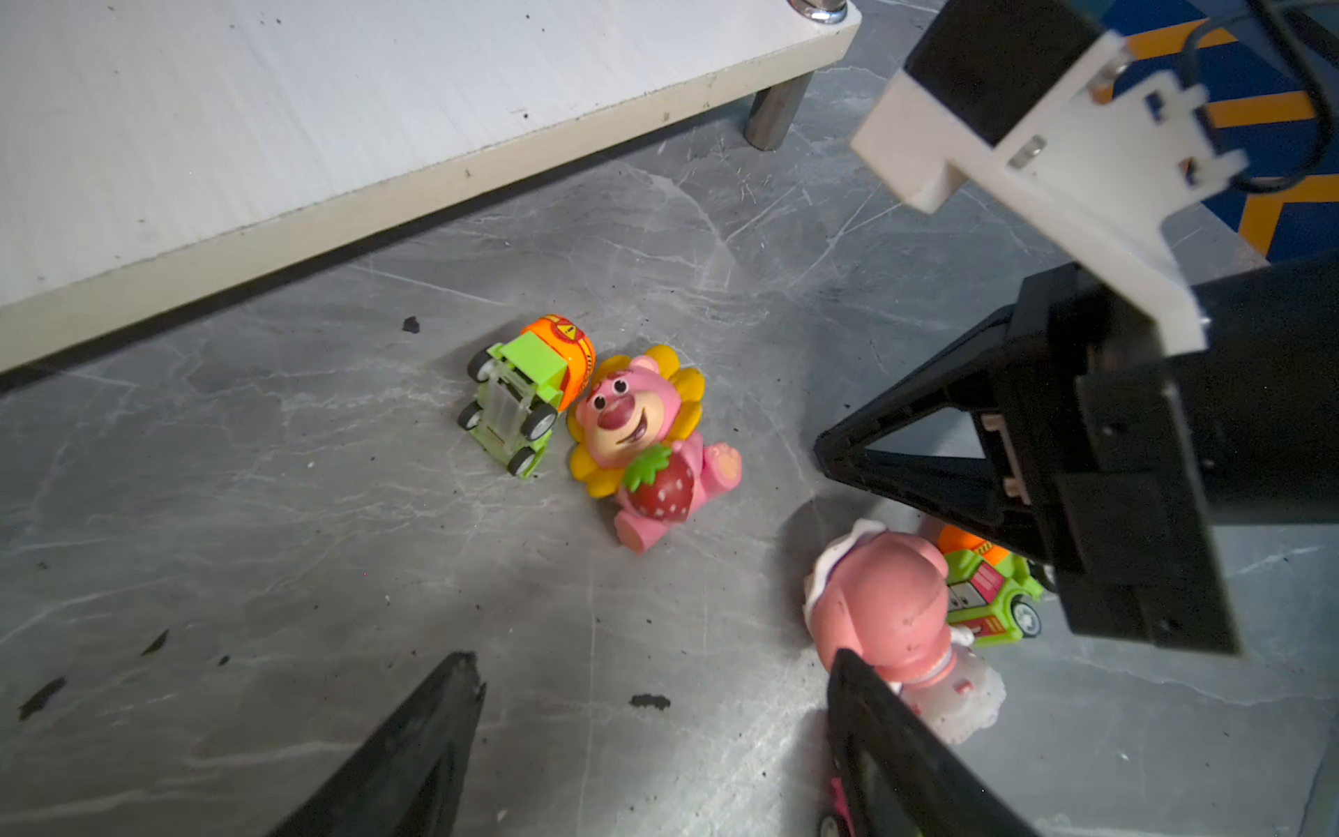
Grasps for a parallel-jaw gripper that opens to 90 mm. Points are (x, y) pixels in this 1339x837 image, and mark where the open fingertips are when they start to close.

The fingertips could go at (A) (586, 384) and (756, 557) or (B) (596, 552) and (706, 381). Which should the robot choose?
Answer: B

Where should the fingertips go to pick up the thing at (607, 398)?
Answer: [[504, 495], [699, 372]]

